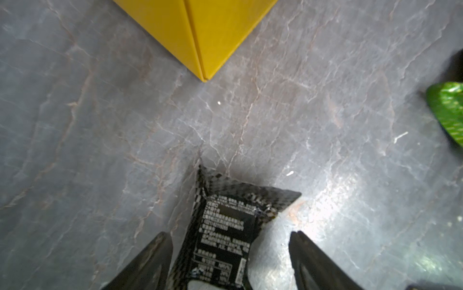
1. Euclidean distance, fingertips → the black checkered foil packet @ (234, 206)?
1.6 centimeters
